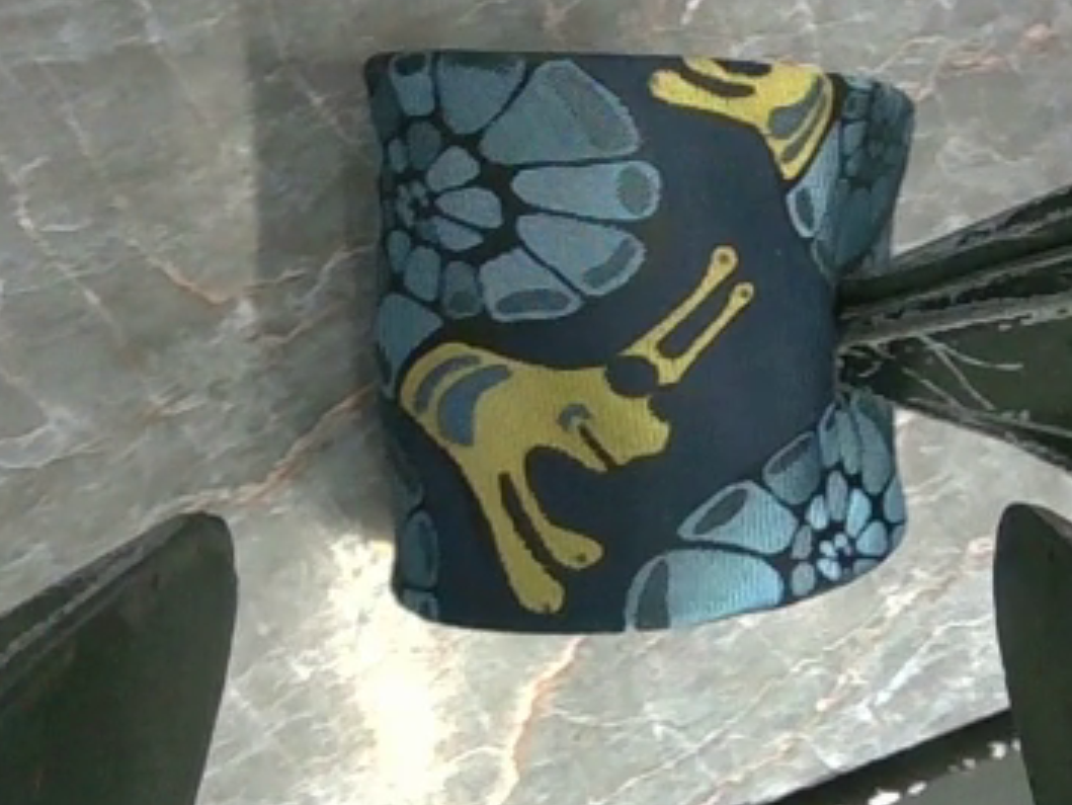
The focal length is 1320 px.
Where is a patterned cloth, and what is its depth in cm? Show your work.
Location: (636, 202)
Edges: (637, 59), (637, 627)
Size in pixels = 627 - 59 = 568 px
Physical size ≈ 6.7 cm
Depth = focal length · physical size / size in pixels = 1320 · 6.7 / 568 = 15.6 cm
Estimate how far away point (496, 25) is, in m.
0.20
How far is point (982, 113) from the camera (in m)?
0.26
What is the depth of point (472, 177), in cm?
15.5
